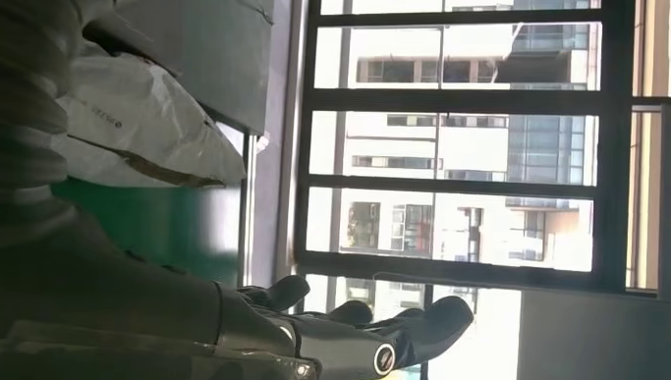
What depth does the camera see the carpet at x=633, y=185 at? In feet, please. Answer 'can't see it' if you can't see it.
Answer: can't see it
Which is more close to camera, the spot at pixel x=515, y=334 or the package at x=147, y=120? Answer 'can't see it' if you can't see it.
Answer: The package at x=147, y=120.
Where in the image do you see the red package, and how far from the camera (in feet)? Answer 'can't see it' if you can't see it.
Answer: can't see it
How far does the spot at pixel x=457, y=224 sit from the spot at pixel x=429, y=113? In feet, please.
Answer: 2.2 feet.
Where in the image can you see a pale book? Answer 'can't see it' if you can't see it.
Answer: can't see it
